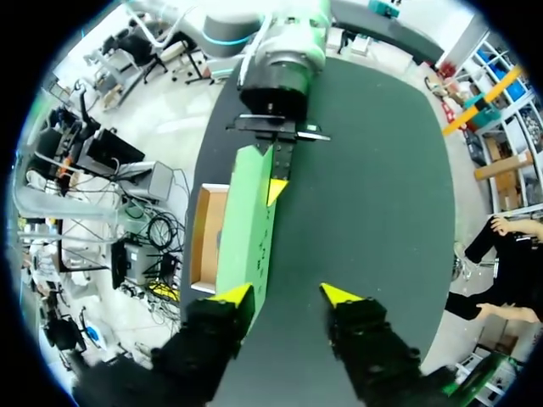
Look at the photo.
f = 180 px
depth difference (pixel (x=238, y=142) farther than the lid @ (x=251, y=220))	19.4 cm
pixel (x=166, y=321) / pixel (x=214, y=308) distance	156.4 cm
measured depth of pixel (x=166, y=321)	103.5 cm
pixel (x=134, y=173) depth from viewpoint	80.0 cm
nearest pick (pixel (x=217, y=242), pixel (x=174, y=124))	pixel (x=217, y=242)
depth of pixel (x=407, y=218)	33.6 cm
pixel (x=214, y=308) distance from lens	7.4 cm
